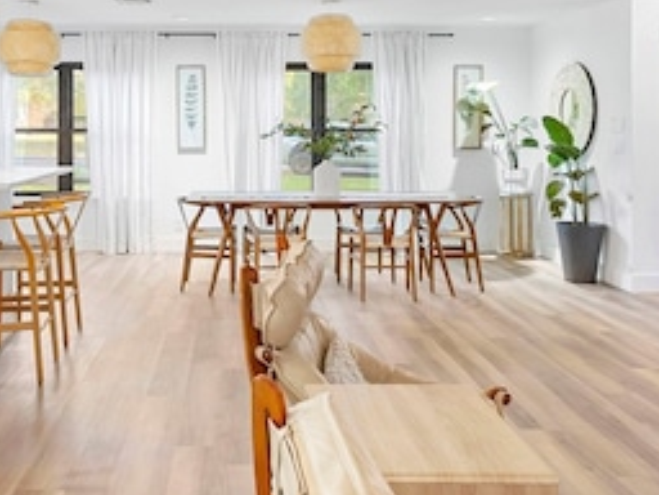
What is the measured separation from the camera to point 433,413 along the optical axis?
6.99ft

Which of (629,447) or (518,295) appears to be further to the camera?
(518,295)

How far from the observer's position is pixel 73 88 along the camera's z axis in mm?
8273

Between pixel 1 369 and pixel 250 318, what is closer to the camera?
pixel 250 318

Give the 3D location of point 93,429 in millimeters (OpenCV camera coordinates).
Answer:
(-1036, 774, 3491)

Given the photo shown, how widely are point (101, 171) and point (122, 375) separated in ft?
14.6

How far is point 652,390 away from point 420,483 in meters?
2.87

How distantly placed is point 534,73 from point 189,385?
6106 mm

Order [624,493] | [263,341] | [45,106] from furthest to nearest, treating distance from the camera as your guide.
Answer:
1. [45,106]
2. [624,493]
3. [263,341]

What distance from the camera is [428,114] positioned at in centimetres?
876

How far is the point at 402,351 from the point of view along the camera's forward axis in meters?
4.85

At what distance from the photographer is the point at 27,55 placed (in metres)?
5.11

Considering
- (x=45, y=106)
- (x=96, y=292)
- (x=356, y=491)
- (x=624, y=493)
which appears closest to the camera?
(x=356, y=491)

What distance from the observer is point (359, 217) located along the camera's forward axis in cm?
617

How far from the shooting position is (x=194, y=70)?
27.5 feet

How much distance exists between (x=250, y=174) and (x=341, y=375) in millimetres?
6137

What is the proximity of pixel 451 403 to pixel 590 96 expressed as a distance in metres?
5.80

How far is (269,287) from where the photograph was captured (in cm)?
220

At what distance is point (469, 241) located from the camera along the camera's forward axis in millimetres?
7245

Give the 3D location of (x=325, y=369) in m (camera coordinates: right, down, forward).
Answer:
(-0.03, 0.36, 2.54)

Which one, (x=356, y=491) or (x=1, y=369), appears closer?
(x=356, y=491)

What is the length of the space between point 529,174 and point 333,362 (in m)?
6.53

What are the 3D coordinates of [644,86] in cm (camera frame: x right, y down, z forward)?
(251, -133, 662)
